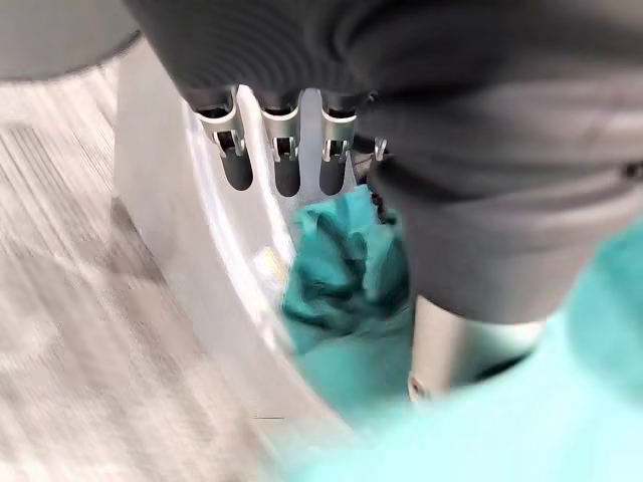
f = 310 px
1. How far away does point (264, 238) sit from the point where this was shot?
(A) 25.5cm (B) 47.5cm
(A)
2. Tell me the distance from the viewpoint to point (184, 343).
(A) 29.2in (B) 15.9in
(B)
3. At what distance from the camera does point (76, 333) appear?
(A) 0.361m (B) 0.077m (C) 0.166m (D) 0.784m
(A)
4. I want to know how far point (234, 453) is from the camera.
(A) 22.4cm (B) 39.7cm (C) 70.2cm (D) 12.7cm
(B)
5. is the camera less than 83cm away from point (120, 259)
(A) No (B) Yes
(B)
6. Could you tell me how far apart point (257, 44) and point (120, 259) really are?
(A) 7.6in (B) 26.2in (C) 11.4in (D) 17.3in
(D)
